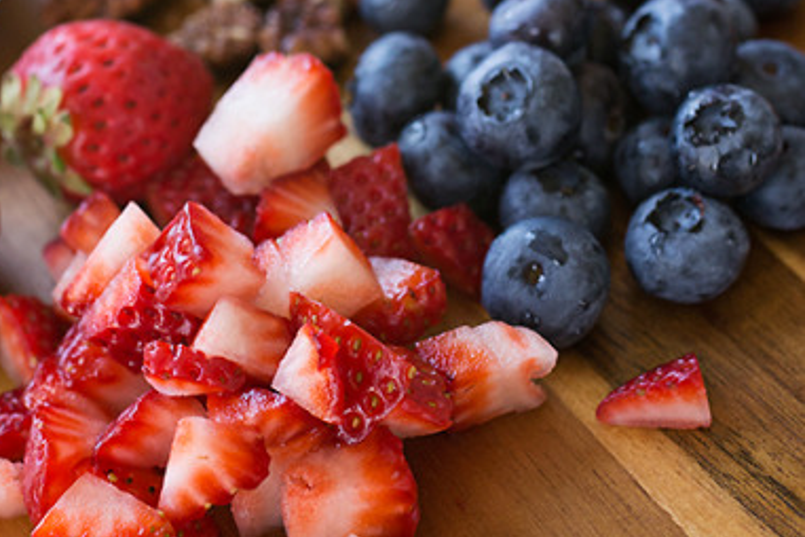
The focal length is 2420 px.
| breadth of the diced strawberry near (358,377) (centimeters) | 1.2 |
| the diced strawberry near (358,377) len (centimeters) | 2.3 |
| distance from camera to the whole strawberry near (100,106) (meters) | 0.353 |
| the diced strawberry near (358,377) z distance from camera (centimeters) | 31.5 |
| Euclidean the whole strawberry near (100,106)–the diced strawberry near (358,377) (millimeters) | 62 |
